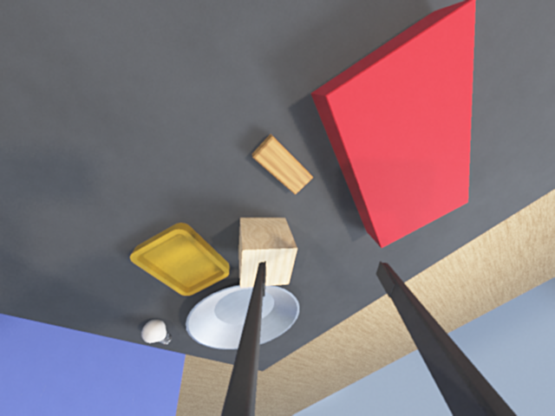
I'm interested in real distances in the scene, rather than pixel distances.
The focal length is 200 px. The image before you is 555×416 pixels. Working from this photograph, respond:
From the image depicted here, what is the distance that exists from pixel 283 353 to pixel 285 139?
444mm

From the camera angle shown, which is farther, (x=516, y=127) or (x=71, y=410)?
(x=71, y=410)

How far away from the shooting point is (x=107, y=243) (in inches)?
8.34

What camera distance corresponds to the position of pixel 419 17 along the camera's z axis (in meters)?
0.16

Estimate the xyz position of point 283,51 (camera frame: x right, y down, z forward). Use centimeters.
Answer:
(0.4, -12.0, 15.5)

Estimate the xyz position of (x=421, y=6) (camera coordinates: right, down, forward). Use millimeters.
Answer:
(112, -157, 157)

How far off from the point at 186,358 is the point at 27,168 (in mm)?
2707

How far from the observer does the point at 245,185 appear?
0.682 ft

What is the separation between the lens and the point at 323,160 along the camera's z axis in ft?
0.69

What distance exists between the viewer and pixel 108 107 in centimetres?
15.2

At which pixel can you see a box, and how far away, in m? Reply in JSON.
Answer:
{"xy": [406, 124], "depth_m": 0.169}

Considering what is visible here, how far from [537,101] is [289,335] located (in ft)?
1.59

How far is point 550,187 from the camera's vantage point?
1.006 ft

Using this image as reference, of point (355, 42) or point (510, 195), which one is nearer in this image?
point (355, 42)

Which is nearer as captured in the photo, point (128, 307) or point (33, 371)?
point (128, 307)

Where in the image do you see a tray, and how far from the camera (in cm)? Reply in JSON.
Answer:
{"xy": [180, 259], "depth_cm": 23.8}

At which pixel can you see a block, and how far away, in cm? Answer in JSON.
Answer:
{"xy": [282, 165], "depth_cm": 19.0}

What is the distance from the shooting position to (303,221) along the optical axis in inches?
9.75

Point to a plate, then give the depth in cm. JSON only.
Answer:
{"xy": [230, 314], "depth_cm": 31.2}

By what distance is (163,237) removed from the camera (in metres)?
0.21

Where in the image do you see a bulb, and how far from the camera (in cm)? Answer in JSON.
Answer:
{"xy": [155, 332], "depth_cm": 27.1}

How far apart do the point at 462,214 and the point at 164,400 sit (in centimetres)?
84.8
